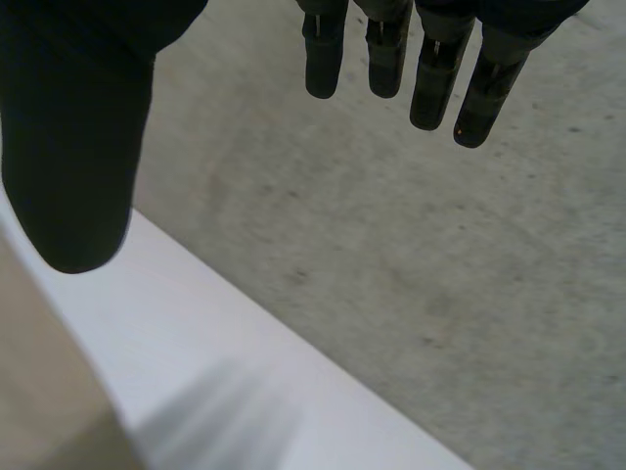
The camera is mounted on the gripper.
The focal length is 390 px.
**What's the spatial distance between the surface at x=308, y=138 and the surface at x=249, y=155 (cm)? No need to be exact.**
around 9 centimetres

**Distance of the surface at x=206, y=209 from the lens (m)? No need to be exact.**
around 0.60 metres

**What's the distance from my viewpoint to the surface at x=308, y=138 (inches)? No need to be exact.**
around 22 inches

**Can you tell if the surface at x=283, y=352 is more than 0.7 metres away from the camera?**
no

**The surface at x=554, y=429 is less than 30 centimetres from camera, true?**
no

